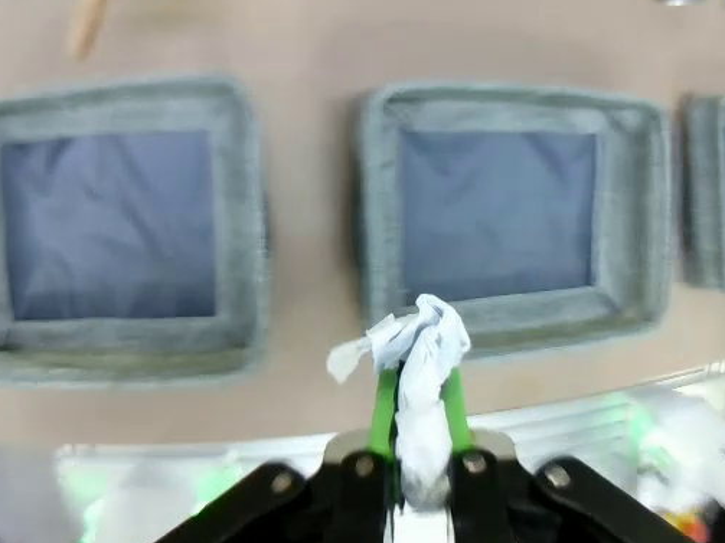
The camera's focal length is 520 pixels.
whats closer to the camera the crumpled white paper ball near (417, 344) or pixel (493, 46) -> the crumpled white paper ball near (417, 344)
Camera distance of pixel (270, 379)? -> 46.8 cm
From the viewpoint of this shot, is pixel (322, 347) under 30 cm away? (Y/N) -> N
Tell me how far into the scene pixel (718, 330) sits, measured from the camera. -> 55.9 cm
closer to camera: pixel (659, 64) or pixel (149, 90)? -> pixel (149, 90)
Distance of pixel (376, 38) from the lens? -> 43.2 cm
